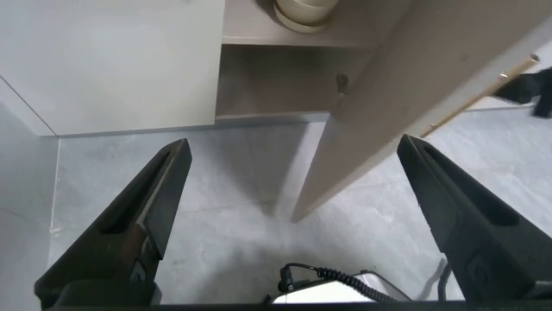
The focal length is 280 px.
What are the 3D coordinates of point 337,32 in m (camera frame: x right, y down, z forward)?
(0.143, -0.288, 0.638)

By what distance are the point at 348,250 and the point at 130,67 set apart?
0.76 meters

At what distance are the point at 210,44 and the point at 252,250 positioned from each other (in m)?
0.55

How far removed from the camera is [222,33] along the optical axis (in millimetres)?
523

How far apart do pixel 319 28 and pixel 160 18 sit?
333 millimetres

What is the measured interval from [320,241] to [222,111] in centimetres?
48.4

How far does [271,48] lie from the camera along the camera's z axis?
0.92 m

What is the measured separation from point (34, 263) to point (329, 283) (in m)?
0.66

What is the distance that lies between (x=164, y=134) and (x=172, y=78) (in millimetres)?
314

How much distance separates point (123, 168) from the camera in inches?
31.32

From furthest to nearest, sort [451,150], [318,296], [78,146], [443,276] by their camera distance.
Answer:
[451,150] → [443,276] → [78,146] → [318,296]

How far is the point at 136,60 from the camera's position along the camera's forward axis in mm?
526

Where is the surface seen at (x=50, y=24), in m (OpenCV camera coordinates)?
(-0.345, -0.205, 0.424)

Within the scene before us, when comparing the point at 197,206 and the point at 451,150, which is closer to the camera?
the point at 197,206

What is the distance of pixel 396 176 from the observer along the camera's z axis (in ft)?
3.38

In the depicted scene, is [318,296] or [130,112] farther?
[130,112]

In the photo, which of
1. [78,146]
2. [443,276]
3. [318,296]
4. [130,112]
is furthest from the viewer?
[443,276]

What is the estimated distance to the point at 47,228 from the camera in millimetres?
683

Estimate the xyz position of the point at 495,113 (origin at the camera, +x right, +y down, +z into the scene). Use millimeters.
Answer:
(1061, -215, 1331)

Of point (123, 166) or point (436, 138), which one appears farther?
point (436, 138)

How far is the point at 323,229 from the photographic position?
877mm

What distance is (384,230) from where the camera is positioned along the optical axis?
0.93m

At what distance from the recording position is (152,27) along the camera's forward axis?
472mm
